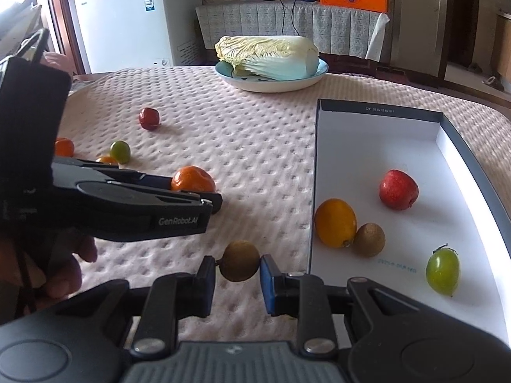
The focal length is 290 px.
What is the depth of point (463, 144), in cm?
24.2
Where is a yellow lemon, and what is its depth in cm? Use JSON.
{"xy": [335, 222], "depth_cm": 20.0}
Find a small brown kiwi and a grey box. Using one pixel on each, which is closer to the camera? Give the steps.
Small brown kiwi: pixel (241, 260), depth ~ 13.5 cm
Grey box: pixel (351, 153), depth ~ 30.4 cm
Compare the depths: 13.5 < 30.4
Answer: small brown kiwi
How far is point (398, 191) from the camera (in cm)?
21.8
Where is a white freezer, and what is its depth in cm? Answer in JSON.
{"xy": [137, 14], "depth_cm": 159.2}
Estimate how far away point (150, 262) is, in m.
0.22
